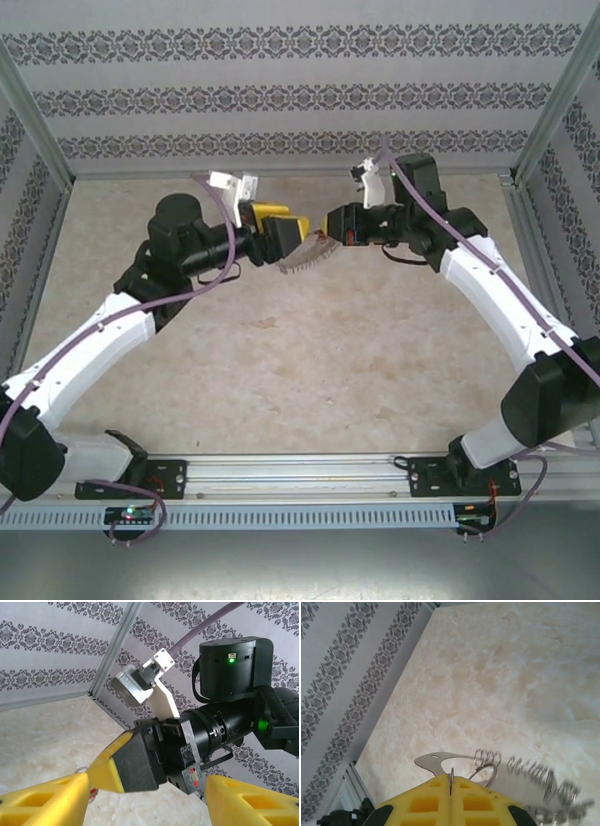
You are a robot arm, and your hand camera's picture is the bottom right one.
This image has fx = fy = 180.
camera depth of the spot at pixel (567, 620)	37 centimetres
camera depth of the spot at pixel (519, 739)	35 centimetres
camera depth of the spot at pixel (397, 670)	76 centimetres
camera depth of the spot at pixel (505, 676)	42 centimetres
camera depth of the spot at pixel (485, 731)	40 centimetres
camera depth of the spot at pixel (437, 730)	50 centimetres
